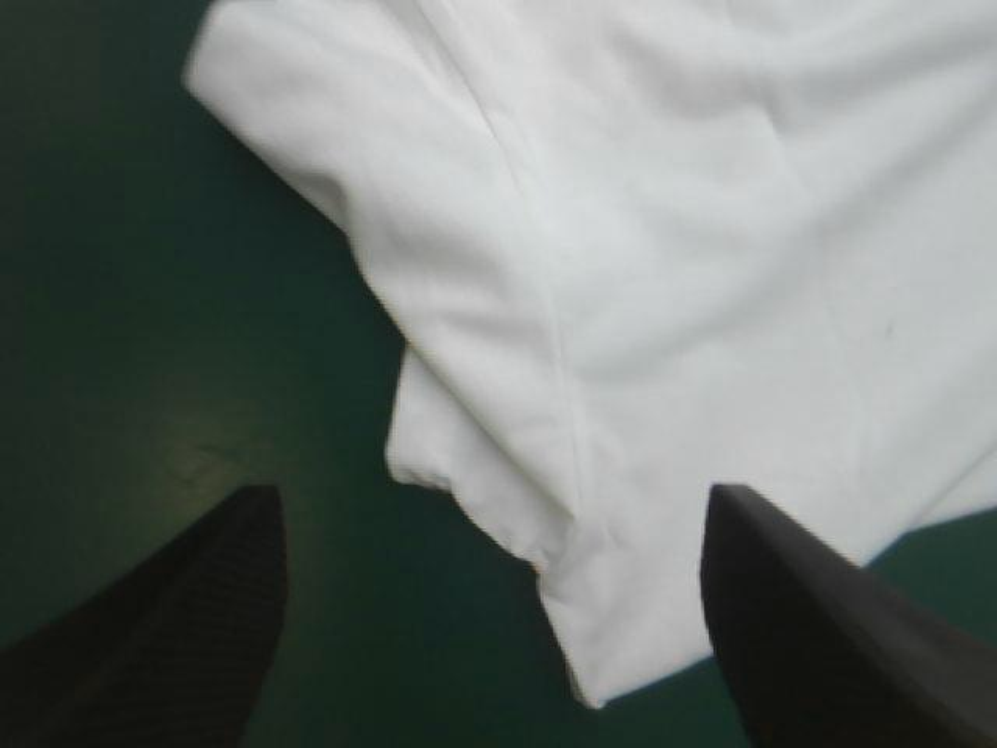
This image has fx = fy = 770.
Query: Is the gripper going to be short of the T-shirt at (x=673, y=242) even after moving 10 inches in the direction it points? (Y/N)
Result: N
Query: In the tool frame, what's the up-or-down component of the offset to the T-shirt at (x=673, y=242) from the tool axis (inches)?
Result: up: 0.4 inches
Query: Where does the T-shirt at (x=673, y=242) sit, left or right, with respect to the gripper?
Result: right
